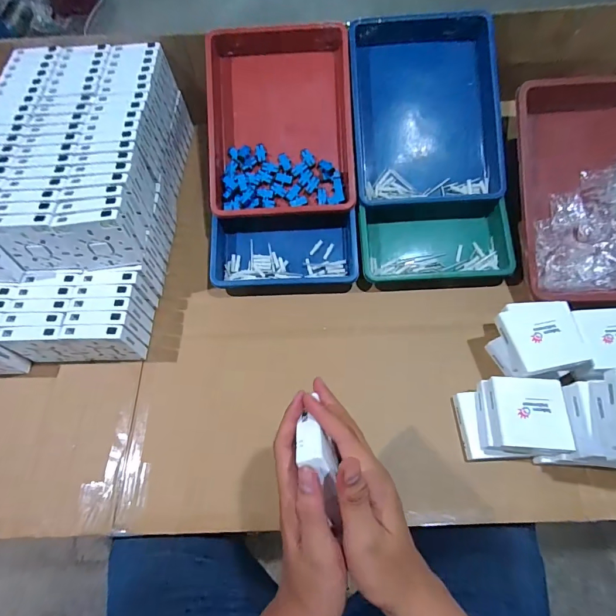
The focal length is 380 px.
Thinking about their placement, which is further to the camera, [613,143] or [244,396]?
[613,143]

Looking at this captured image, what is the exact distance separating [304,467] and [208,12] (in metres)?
2.83

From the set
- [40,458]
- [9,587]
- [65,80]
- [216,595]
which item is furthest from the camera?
[9,587]

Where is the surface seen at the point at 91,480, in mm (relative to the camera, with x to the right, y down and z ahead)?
(-298, 237, 518)

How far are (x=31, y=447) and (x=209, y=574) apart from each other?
1.054 feet

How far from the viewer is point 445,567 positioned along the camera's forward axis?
0.45 metres

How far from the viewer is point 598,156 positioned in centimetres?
65.4

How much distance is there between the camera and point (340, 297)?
2.047 ft

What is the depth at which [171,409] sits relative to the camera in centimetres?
55.6

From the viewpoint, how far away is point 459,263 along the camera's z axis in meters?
0.62

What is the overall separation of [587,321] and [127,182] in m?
0.66

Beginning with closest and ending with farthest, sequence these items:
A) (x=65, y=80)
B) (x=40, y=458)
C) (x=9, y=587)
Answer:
(x=40, y=458), (x=65, y=80), (x=9, y=587)

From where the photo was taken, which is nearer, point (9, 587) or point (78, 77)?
point (78, 77)

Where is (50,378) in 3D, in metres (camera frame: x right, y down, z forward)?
(-0.398, 0.109, 0.584)

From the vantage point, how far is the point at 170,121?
2.223ft

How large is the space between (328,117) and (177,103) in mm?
295

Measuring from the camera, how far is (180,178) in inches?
28.80

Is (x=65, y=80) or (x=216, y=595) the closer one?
(x=216, y=595)

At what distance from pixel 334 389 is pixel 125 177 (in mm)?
439

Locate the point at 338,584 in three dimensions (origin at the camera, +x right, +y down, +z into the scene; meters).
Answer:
(0.022, 0.201, 0.275)

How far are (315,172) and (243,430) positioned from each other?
1.419 ft

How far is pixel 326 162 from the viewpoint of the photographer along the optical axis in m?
0.64

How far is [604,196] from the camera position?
593 mm
